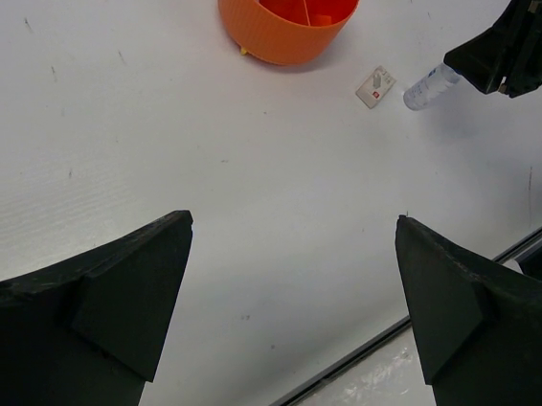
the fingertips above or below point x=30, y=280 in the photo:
Above.
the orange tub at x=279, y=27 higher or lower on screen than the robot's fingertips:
Higher.
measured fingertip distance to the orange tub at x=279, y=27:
0.281 m.
